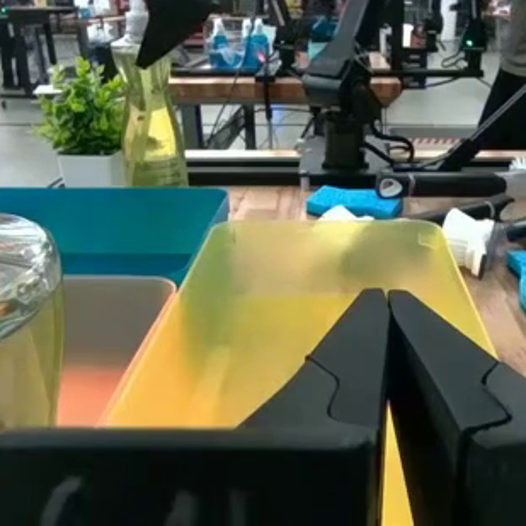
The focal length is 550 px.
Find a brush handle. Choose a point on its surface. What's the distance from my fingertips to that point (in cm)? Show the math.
Where the fingertips would meet: pixel (394, 320), depth ≈ 11.0 cm
Brush handle: pixel (397, 184), depth ≈ 72.4 cm
Forward = object depth - fingertip depth = 72.4 - 11.0 = 61.4 cm
Right of the fingertips ≈ 6.1 cm
Down from the fingertips ≈ -7.0 cm
Straight-line distance = √(forward² + right² + down²) = √(61.4² + 6.1² + (-7.0)²) = 62.1 cm
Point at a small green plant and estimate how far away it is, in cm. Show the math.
Pixel: (84, 125)
Opposite edges: (80, 58), (80, 154)
Size in the image = 154 - 58 = 96 px
True size ≈ 11.8 cm
Depth = focal length · true size / size in the image = 550 · 11.8 / 96 = 67.6 cm
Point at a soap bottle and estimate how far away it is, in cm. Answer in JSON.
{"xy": [152, 137], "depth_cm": 61.6}
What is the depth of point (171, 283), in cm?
41.0
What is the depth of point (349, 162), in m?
0.776
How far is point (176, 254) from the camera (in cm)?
52.1
